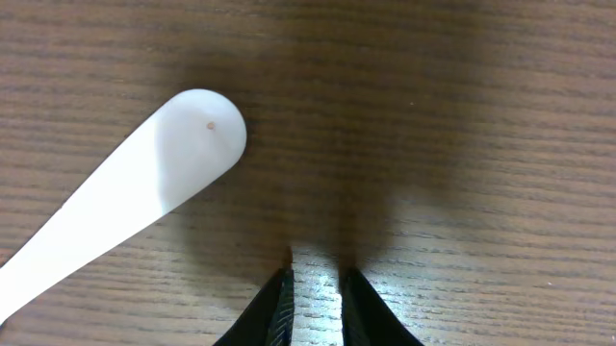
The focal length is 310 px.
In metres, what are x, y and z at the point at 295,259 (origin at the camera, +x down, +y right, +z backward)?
(0.026, -0.004, -0.095)

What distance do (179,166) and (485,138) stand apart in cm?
8.3

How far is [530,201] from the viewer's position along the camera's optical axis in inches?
3.51

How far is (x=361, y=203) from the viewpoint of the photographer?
9.0cm

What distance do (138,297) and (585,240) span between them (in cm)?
13.9

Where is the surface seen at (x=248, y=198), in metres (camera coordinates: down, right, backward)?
(0.007, -0.018, -0.090)

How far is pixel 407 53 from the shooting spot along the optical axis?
7.9 cm

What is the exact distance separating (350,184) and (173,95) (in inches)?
2.10

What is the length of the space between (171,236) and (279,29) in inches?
2.62

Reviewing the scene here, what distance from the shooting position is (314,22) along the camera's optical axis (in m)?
0.077

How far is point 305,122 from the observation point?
84 mm

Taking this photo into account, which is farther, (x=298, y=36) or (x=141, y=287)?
(x=141, y=287)

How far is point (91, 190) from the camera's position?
8.7 cm

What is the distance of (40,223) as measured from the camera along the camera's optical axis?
93mm

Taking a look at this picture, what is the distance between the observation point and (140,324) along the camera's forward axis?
0.103 meters

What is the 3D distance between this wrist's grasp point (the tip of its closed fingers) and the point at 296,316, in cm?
1.5

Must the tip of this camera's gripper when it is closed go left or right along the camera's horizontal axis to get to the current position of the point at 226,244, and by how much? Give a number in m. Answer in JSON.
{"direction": "left", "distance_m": 0.024}

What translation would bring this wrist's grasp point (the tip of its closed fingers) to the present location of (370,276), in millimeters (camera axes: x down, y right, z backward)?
(-2, 19, -1)

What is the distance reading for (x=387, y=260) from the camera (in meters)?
0.095

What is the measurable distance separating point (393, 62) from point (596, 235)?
0.263ft

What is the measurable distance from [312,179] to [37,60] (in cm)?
7.8

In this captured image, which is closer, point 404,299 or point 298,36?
point 298,36

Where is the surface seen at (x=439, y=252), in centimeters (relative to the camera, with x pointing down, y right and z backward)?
(2.4, 3.9, -9.4)

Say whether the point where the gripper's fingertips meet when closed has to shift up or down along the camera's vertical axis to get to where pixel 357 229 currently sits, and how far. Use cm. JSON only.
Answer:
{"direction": "up", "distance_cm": 1.7}
